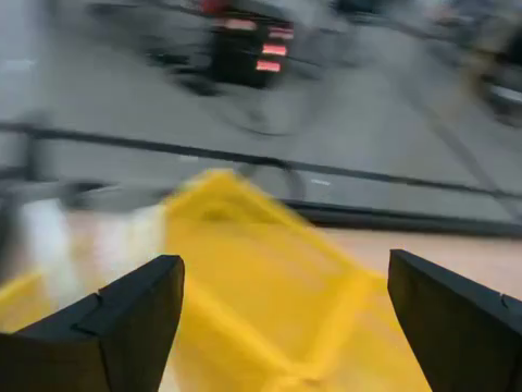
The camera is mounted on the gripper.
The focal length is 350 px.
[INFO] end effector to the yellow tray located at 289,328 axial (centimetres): 13.8
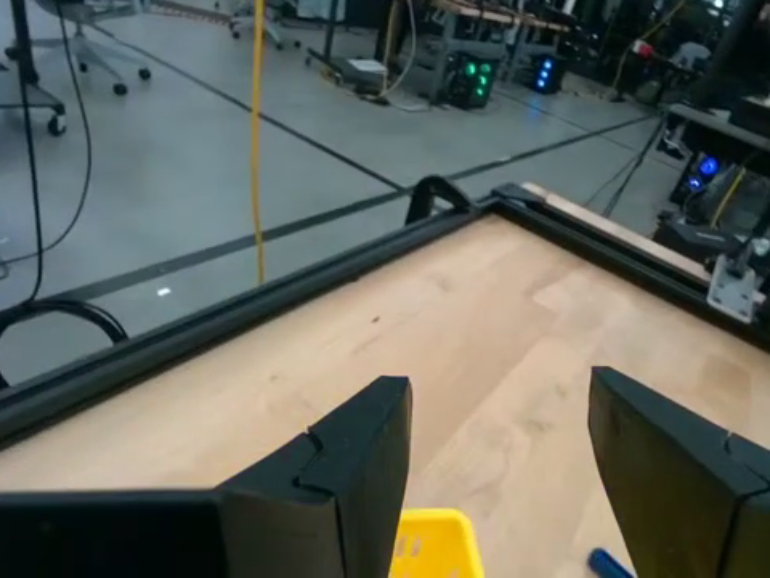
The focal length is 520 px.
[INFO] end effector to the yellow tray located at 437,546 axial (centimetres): 7.3
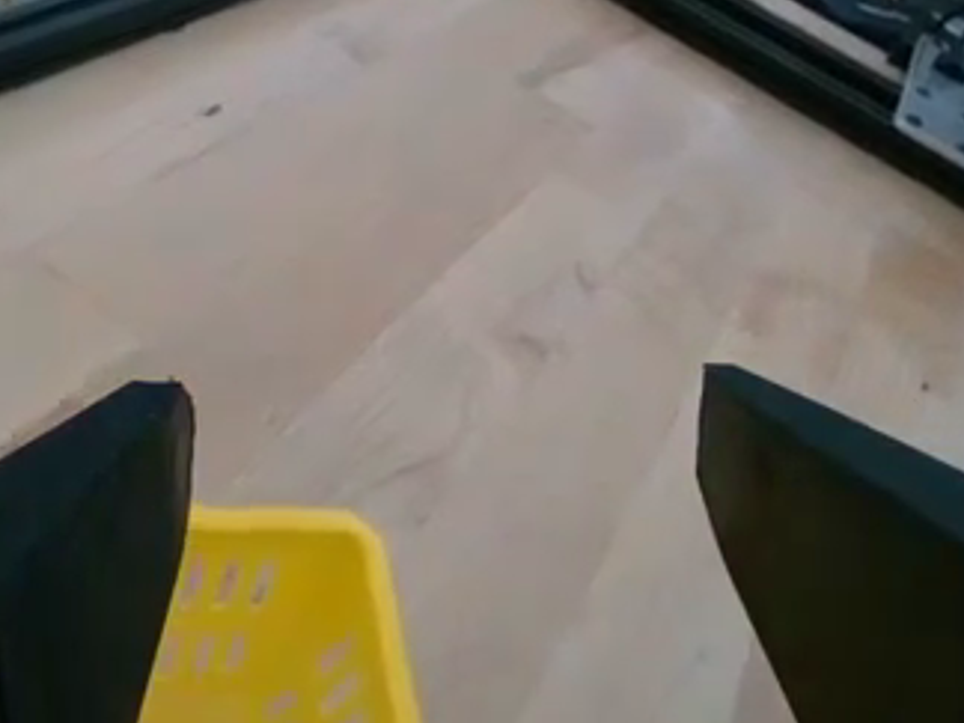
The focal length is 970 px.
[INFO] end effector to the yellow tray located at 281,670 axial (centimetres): 5.9
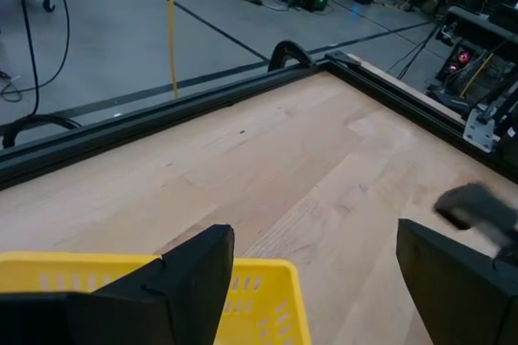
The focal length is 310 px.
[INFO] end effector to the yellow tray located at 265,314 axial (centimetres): 5.9
